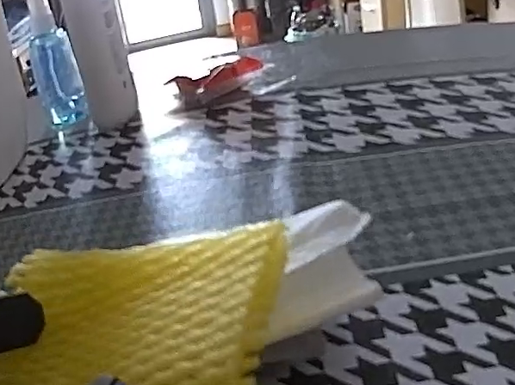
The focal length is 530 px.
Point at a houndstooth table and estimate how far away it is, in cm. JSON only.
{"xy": [506, 341], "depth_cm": 18.6}
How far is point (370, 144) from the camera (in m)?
0.325
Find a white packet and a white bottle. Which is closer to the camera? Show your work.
White packet: pixel (325, 255), depth ~ 18.0 cm
White bottle: pixel (96, 40), depth ~ 35.8 cm
Compare the depths: 18.0 < 35.8
Answer: white packet
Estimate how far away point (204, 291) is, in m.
0.160
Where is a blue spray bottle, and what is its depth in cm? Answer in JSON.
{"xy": [53, 66], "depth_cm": 39.7}
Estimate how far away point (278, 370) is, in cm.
18.6
